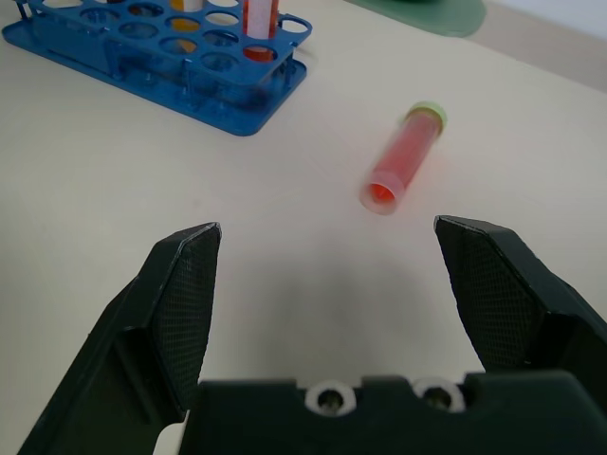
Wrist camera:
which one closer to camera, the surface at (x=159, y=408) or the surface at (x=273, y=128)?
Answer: surface at (x=159, y=408)
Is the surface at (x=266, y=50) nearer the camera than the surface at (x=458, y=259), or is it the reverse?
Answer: surface at (x=458, y=259)
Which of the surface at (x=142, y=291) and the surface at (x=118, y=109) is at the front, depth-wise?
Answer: surface at (x=142, y=291)
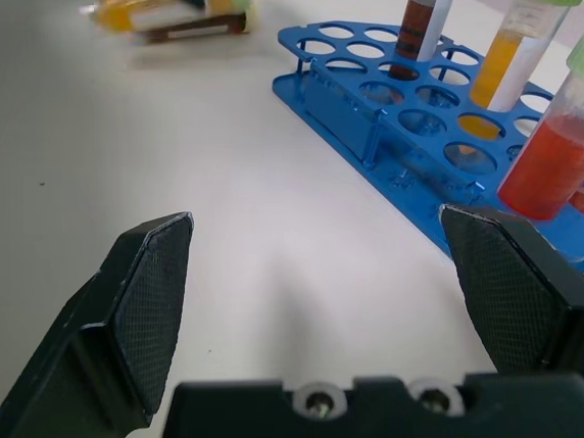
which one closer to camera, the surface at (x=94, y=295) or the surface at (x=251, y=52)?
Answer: surface at (x=94, y=295)
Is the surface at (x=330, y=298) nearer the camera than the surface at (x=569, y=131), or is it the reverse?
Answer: surface at (x=569, y=131)
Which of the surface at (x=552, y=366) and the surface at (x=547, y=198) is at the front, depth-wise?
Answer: surface at (x=552, y=366)
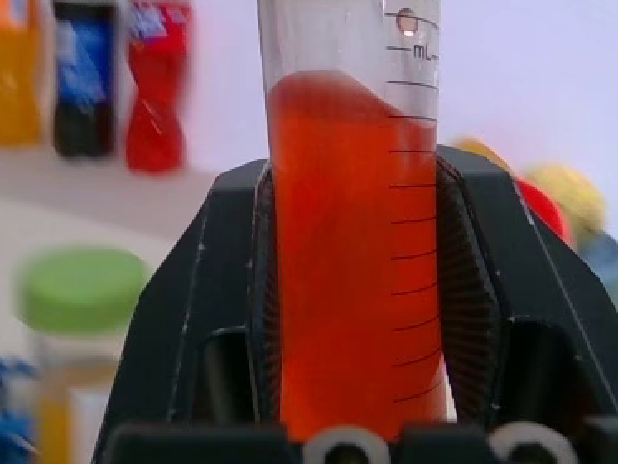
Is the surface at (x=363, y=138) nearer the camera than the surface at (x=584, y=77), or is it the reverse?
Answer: surface at (x=363, y=138)
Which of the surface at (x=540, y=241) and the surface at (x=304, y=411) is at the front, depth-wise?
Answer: surface at (x=540, y=241)
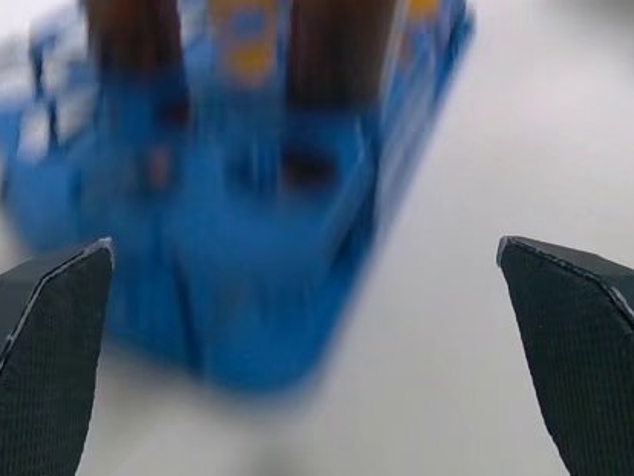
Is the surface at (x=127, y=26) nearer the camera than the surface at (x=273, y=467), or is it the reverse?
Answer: surface at (x=273, y=467)
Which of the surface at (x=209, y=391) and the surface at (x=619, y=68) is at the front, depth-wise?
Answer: surface at (x=209, y=391)
